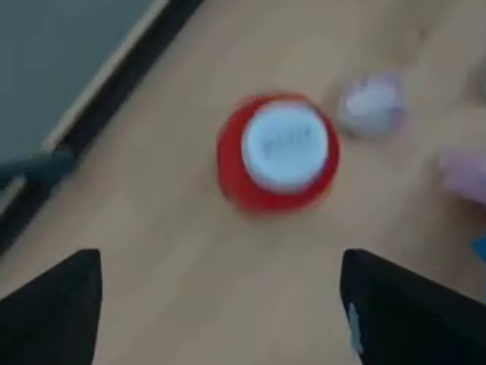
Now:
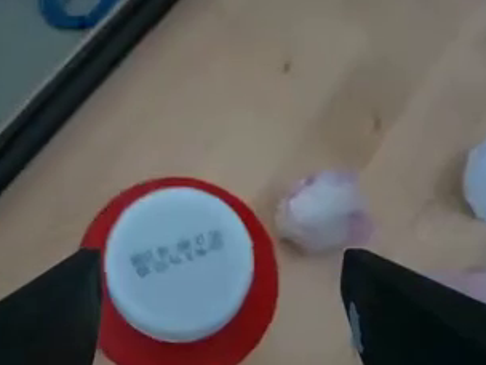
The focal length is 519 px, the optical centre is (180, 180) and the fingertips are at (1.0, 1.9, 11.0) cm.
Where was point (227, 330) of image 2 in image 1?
[309, 184]
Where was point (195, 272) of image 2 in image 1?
[295, 153]
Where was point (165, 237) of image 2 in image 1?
[280, 131]
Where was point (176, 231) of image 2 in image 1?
[286, 128]
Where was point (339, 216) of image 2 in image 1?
[385, 110]
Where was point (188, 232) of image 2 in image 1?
[292, 129]
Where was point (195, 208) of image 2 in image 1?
[297, 117]
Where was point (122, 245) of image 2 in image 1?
[256, 136]
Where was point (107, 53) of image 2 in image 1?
out of view
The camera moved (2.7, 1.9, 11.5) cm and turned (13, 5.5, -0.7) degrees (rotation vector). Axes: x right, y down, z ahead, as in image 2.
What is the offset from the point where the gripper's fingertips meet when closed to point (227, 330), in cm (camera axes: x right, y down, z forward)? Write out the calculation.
Match in image 1: (309, 184)
Lens distortion: small
Without the rotation = (309, 184) rotated by (-13, -5.5, 0.7) degrees = (259, 304)
Disparity in x = 259 − 227 = 32 px
Pixels from centre = 259 − 180 = 79 px
Depth = (focal length × move right − pixels from centre × move ahead) / disparity = (519 × 2.7 − 79 × 11.5) / 32 = (1401.3 − 908.5) / 32 = 492.8 / 32 = 15.4 cm
Right of the camera = (x − centre x) × depth / focal length = (227 − 180) × 15.4 / 519 = 1.4 cm
Down from the camera = (y − centre y) × depth / focal length = (330 − 180) × 15.4 / 519 = 4.5 cm
From the fingertips = (right, down, depth) − fingertips = (1.4, 4.5, 15.4) − (1.0, 1.9, 11.0) = (0.4, 2.6, 4.4) cm
Between the fingers? no
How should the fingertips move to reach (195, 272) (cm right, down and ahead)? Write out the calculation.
Match in image 1: (295, 153)
Lens distortion: small
Without the rotation = (295, 153) rotated by (-13, -5.5, 0.7) degrees = (244, 272)
Disparity in x = 244 − 195 = 49 px
Pixels from centre = 244 − 180 = 64 px
Depth = (focal length × move right − pixels from centre × move ahead) / disparity = (519 × 2.7 − 64 × 11.5) / 49 = (1401.3 − 736) / 49 = 665.3 / 49 = 13.6 cm
Right of the camera = (x − centre x) × depth / focal length = (195 − 180) × 13.6 / 519 = 0.4 cm
Down from the camera = (y − centre y) × depth / focal length = (272 − 180) × 13.6 / 519 = 2.4 cm
From the fingertips = (right, down, depth) − fingertips = (0.4, 2.4, 13.6) − (1.0, 1.9, 11.0) = (-0.6, 0.5, 2.6) cm
Between the fingers? no
